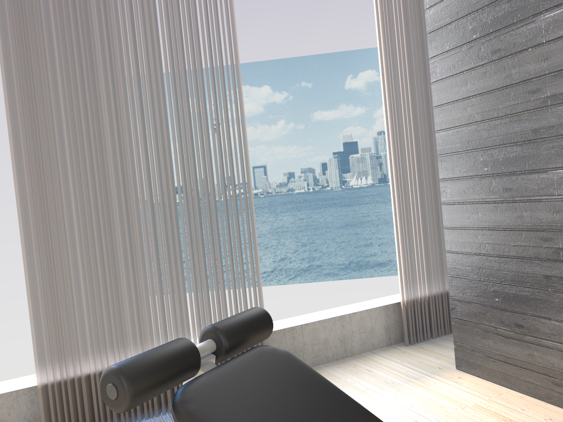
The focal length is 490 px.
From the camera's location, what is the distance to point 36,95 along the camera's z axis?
2.15 metres

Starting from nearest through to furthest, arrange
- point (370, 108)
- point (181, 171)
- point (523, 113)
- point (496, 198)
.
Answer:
point (523, 113) → point (496, 198) → point (181, 171) → point (370, 108)

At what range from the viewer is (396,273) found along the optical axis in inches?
1242

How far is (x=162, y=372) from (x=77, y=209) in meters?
1.56

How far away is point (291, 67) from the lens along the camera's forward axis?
31.5m

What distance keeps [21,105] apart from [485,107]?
2.09 metres

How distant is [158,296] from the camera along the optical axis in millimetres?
2373

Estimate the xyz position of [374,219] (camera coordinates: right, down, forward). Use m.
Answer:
(5.99, 0.55, 31.53)

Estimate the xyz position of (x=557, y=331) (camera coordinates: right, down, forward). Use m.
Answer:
(1.15, 0.50, 2.04)

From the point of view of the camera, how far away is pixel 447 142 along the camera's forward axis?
2479 millimetres

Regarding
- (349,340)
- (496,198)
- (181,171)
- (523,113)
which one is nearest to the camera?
(523,113)

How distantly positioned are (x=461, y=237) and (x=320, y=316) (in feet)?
3.16

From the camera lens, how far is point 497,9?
2139 mm

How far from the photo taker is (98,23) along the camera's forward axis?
2.27 metres

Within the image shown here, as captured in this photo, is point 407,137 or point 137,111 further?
point 407,137

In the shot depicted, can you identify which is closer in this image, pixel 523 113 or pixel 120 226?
pixel 523 113

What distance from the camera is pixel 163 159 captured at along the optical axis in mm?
2389

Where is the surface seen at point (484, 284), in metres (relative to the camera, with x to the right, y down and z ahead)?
(0.98, 0.36, 2.36)

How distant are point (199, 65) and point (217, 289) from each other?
115cm

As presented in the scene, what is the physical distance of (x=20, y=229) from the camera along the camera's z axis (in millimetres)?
2123

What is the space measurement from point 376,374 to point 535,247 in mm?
1070

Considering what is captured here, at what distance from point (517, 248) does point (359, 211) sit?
97.3 feet

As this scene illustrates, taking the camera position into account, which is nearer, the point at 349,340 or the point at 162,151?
the point at 162,151
